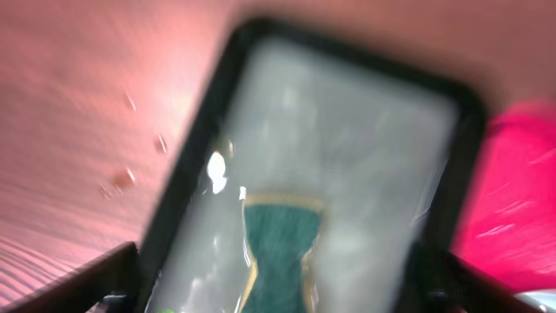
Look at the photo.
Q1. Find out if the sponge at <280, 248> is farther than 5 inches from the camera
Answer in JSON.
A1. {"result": true}

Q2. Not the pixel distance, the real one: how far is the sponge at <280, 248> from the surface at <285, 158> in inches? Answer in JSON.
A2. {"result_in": 2.7}

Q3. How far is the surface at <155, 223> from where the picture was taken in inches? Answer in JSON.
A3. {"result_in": 8.7}

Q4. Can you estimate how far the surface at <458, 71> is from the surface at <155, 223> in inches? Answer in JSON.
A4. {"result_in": 10.8}

